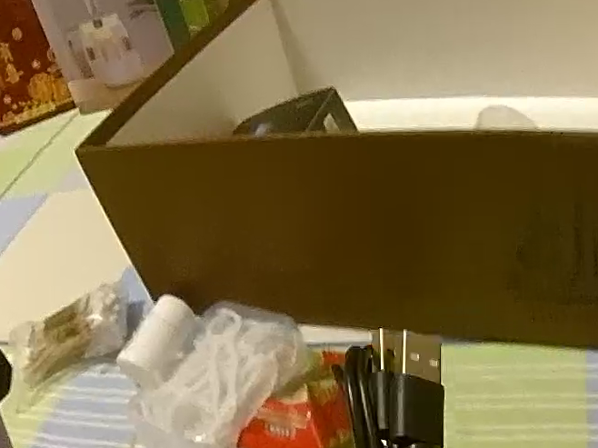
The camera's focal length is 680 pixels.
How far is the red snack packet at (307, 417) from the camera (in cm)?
30.0
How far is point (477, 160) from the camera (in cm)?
25.6
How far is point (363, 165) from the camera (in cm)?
27.3
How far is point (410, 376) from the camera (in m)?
0.149
